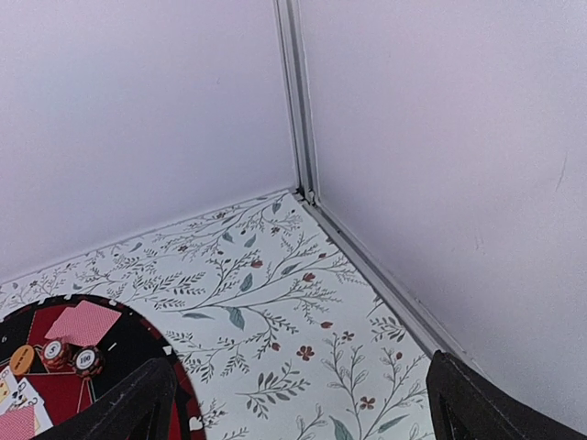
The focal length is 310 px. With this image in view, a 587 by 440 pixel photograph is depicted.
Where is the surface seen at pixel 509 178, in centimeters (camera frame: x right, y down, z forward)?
(15.7, -3.0, 19.2)

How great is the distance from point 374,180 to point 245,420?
1.003 ft

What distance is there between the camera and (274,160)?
1.796 feet

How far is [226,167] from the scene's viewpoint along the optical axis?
20.36 inches

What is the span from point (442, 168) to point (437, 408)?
0.224 metres

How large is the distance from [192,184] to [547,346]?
52.4 cm

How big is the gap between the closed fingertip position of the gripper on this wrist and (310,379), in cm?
19.2

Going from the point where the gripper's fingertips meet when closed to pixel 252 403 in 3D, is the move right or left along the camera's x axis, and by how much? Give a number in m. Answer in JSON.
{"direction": "left", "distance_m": 0.039}

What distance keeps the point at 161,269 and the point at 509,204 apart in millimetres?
416

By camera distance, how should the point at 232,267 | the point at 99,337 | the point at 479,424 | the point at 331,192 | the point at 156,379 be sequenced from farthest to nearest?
the point at 331,192 > the point at 232,267 > the point at 99,337 > the point at 156,379 > the point at 479,424

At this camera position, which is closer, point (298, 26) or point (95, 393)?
point (95, 393)

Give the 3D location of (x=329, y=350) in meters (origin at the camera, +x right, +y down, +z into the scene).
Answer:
(0.033, 0.127, 0.283)

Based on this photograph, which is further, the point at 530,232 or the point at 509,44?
the point at 530,232

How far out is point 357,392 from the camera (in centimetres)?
24.2

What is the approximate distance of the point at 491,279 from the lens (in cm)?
23.5

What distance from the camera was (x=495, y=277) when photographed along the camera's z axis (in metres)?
0.229

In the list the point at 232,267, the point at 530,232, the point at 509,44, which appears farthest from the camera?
the point at 232,267

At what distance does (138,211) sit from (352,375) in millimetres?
423

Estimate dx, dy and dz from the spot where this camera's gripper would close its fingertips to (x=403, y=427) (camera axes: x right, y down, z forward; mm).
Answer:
(87, 119, 114)

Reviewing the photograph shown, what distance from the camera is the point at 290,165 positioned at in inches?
22.15

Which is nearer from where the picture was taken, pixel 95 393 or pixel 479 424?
pixel 479 424

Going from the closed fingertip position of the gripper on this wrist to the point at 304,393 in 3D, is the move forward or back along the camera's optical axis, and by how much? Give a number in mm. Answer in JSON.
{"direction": "forward", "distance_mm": 155}

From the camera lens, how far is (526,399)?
19.9 cm

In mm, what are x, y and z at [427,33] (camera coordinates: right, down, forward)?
(110, -155, 214)

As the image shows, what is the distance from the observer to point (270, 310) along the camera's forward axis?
0.335 m

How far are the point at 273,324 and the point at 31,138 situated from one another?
1.488 feet

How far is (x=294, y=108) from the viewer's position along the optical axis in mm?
494
